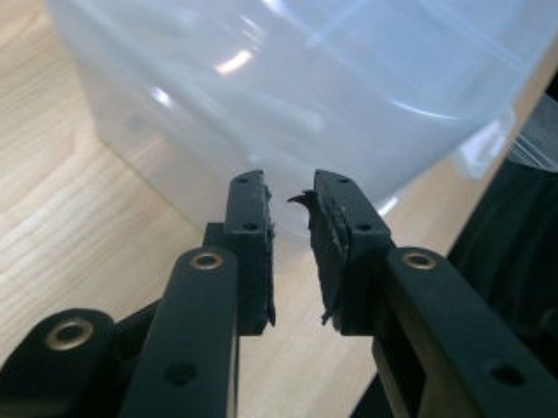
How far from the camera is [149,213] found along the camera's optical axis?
24.4cm

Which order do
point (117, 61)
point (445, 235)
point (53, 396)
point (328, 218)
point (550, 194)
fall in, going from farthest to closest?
point (550, 194)
point (445, 235)
point (117, 61)
point (328, 218)
point (53, 396)

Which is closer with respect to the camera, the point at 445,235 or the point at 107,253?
the point at 107,253

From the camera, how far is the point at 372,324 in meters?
0.086

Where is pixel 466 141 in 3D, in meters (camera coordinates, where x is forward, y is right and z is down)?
(0.251, 0.122, -0.044)

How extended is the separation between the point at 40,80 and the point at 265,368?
0.247 m

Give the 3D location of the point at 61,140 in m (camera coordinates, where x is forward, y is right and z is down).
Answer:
(0.245, -0.145, -0.046)

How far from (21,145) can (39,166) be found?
0.75 inches

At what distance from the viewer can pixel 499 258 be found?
1.013ft

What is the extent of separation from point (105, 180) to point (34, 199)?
0.044 m

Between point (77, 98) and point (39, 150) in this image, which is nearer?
point (39, 150)

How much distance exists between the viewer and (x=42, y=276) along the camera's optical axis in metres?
0.214

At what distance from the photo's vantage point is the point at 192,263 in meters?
0.074

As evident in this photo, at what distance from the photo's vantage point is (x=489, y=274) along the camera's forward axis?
0.992 ft

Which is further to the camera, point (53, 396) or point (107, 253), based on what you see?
point (107, 253)

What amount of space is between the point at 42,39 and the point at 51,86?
4.3 cm

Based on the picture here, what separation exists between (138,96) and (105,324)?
5.01 inches

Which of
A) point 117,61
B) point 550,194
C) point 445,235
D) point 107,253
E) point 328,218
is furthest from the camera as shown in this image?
point 550,194

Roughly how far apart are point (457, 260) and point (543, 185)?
0.119m

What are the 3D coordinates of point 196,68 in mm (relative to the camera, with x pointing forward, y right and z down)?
(292, -65, -109)

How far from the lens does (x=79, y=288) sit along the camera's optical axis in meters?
0.217

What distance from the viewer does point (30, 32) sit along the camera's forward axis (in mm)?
268

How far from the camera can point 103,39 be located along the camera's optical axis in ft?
0.529
